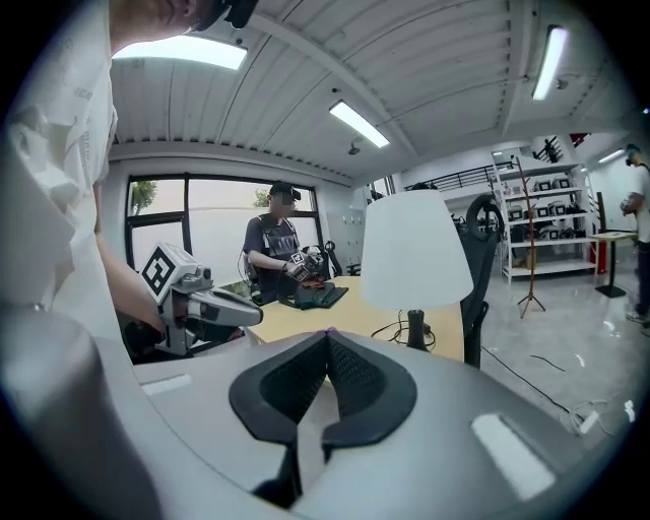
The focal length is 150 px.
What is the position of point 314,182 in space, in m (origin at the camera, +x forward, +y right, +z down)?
(3.259, -0.288, -1.648)

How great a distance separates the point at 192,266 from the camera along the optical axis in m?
0.188

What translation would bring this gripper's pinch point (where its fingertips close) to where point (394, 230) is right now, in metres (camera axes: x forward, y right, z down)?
(0.103, 0.104, -0.090)

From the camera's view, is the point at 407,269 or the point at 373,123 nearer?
the point at 407,269

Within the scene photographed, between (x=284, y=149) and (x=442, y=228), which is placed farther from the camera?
(x=284, y=149)

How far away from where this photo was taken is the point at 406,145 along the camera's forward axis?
7.478ft

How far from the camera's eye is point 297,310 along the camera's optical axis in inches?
30.23

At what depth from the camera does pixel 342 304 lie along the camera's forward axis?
2.469ft

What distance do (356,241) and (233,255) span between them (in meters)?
2.407

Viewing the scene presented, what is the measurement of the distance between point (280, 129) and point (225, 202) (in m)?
1.429

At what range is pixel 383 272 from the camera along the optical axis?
218 millimetres

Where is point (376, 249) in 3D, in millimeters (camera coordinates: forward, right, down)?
(235, 77, -10)

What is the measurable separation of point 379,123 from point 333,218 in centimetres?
192.8

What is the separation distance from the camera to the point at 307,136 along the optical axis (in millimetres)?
2086

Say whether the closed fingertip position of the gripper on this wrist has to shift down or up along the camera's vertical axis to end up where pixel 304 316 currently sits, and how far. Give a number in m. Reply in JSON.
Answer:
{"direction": "down", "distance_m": 0.228}

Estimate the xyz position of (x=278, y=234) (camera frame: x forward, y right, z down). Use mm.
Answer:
(1046, -340, -150)

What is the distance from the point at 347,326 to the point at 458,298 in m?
0.430

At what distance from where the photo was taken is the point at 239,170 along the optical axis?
7.023ft

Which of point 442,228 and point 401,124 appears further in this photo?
point 401,124

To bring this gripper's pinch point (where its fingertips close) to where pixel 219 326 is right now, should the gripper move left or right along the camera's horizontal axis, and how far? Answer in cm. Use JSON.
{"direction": "left", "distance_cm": 15.5}

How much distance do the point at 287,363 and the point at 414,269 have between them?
0.187 metres

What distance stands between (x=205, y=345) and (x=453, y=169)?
914.0 cm

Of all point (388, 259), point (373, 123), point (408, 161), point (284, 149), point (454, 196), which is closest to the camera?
point (388, 259)

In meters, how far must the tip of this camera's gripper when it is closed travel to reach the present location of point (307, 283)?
0.782

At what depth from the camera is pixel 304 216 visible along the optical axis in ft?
10.616

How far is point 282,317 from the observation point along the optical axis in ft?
2.273

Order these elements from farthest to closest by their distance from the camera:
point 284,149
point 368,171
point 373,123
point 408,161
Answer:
point 368,171
point 408,161
point 284,149
point 373,123
